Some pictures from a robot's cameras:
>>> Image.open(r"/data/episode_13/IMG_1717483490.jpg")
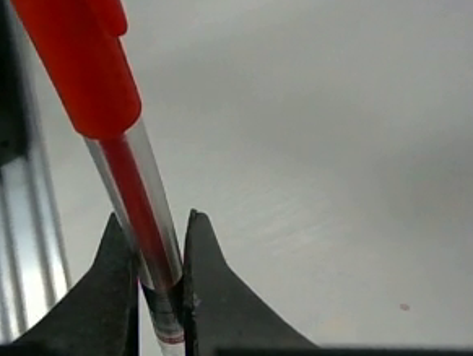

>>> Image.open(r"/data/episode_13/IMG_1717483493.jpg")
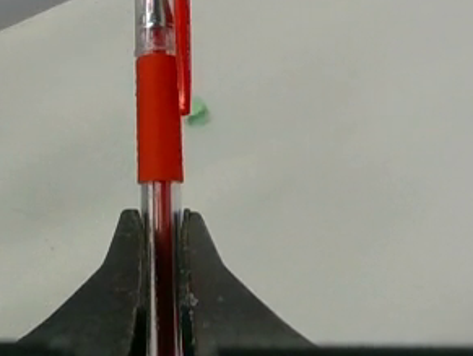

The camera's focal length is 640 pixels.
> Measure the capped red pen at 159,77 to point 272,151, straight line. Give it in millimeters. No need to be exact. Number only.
422
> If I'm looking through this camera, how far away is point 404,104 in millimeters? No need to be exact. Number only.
566
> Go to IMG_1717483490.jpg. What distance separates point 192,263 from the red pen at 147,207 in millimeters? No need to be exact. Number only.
14
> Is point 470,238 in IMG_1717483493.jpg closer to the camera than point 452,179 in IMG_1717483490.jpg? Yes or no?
No.
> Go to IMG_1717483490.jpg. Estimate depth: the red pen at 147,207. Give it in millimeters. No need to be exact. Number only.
108
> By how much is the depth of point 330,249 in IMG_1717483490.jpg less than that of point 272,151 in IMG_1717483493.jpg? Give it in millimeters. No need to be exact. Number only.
199
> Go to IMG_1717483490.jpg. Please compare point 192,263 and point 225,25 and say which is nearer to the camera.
point 192,263
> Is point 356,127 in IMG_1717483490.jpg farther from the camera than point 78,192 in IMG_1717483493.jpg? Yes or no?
No.
